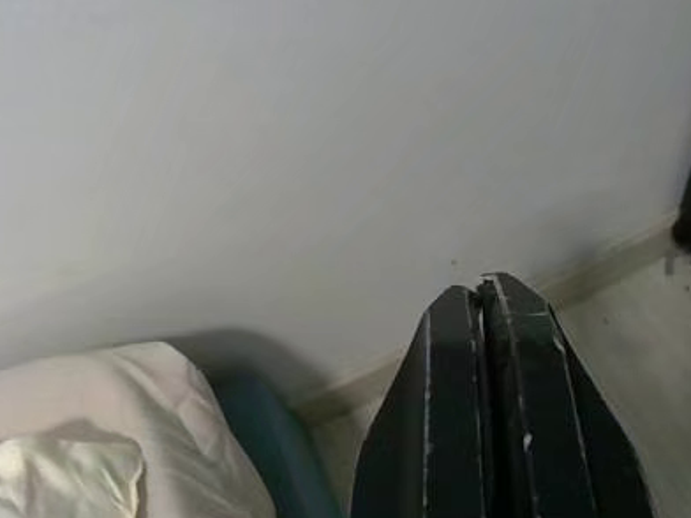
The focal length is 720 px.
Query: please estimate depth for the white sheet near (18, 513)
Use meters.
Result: 0.431 meters.
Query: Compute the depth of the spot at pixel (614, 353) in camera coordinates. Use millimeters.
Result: 858 millimeters.
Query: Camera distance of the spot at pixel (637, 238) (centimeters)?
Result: 84.2 centimeters.
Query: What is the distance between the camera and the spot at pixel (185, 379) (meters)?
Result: 0.549 meters.
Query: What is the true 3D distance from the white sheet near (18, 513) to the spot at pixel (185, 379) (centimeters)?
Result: 14.4 centimeters.
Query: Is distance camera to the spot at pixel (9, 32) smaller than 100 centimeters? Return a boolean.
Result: True
